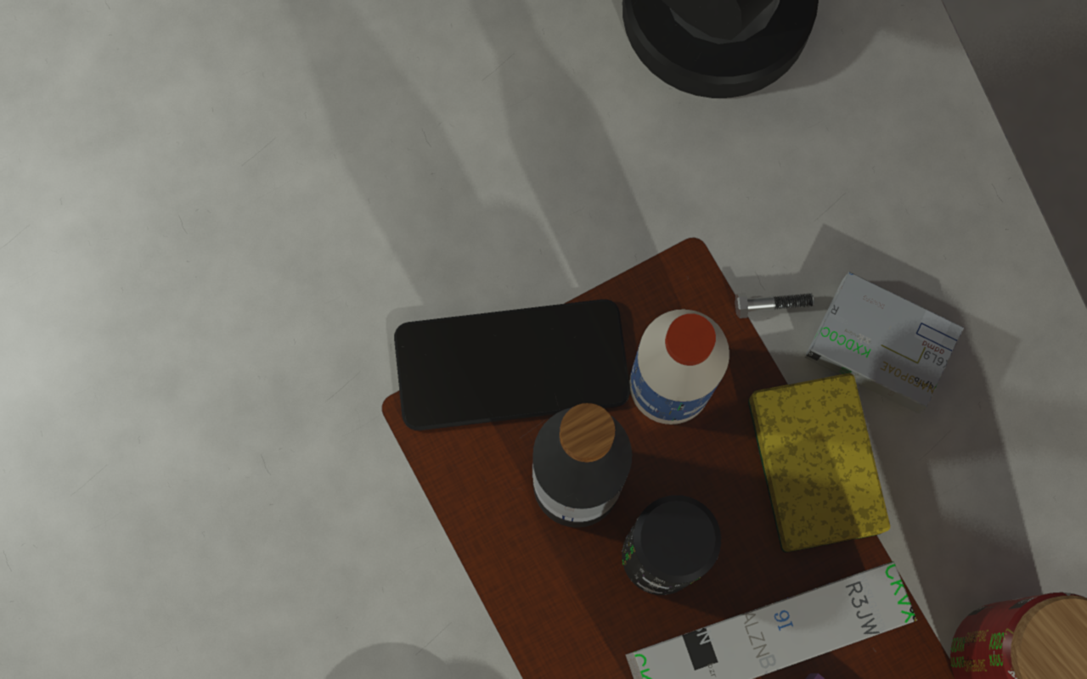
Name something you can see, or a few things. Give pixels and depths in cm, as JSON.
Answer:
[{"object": "sponge", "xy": [818, 462], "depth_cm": 103.7}, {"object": "phone", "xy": [510, 364], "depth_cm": 107.0}]

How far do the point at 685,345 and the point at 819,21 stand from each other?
13.30 inches

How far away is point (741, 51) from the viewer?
1.094 metres

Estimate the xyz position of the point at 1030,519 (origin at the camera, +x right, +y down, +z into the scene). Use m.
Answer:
(0.336, 0.124, 1.057)

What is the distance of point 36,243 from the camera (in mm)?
1097

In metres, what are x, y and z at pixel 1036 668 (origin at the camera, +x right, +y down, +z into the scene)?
(0.288, 0.192, 0.894)

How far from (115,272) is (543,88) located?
0.336 metres

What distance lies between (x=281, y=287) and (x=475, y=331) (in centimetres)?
14.3

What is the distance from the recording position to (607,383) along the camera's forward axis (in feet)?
3.502

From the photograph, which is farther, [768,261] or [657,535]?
[768,261]

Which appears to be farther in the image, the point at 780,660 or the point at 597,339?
the point at 597,339

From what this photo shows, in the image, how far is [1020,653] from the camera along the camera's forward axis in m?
0.896

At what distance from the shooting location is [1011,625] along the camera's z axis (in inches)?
36.10

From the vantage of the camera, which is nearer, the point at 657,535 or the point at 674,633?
the point at 657,535

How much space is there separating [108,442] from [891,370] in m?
0.544

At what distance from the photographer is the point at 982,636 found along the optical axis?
0.964 metres

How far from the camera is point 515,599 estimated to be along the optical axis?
1.043 m

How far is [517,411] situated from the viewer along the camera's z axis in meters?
1.063
